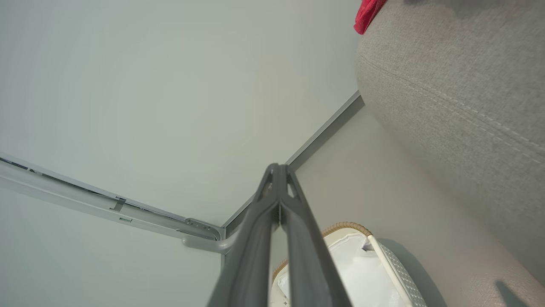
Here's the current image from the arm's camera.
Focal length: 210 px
Q: Which of the two, pixel [162, 141] or pixel [213, 198], is further from the camera?
A: pixel [213, 198]
Q: camera to pixel [506, 179] distance pls
(in inches) Roughly is fine.
A: ~6 in
Q: I need the actual distance from pixel [159, 14] to pixel [117, 240], not the on-screen one. (in inches) Roughly is fine.
A: ~25 in
Q: What is the distance between the camera and pixel [117, 240], in inches? Roughly is fine.
A: ~24 in
